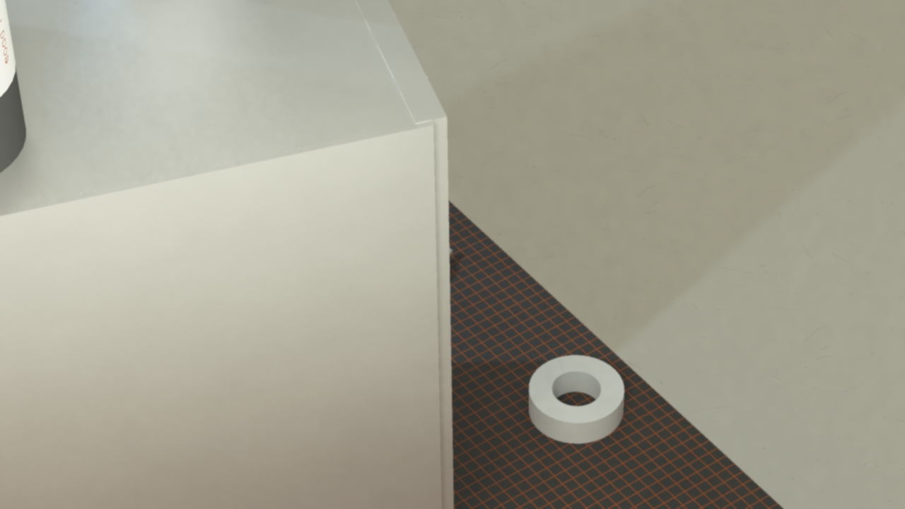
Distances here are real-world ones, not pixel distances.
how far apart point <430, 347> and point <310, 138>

16 centimeters

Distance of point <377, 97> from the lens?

118 centimeters

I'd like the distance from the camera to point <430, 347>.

126 centimeters

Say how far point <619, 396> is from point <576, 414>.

3 centimeters

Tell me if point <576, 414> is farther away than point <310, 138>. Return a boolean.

True

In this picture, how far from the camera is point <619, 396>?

159 centimeters

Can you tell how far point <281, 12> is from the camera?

123 centimeters

